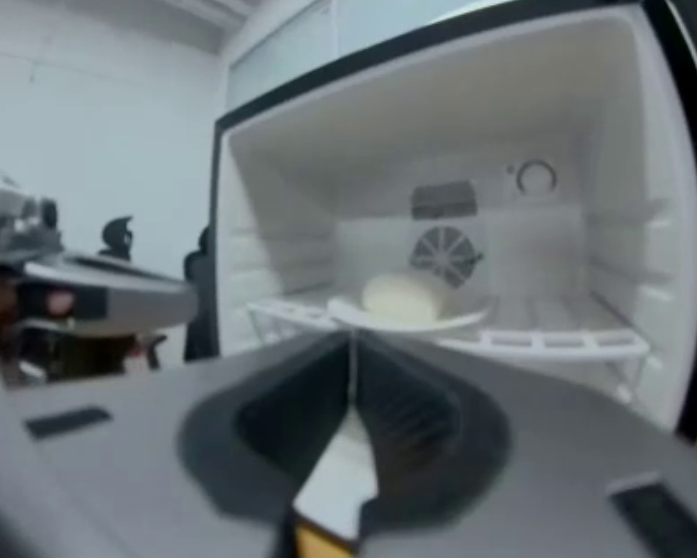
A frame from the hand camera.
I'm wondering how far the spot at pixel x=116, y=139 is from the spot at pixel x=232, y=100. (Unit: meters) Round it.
0.8 m
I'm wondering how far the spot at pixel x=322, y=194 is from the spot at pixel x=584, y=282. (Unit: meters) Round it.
0.4 m
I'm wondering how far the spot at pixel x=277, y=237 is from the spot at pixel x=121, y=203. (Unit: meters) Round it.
1.8 m
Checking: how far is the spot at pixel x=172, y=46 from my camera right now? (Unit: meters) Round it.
1.3 m
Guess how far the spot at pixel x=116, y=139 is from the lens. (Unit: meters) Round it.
1.3 m
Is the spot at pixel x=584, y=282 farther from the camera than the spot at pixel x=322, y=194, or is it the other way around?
the spot at pixel x=322, y=194
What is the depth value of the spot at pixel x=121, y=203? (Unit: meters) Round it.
1.4 m
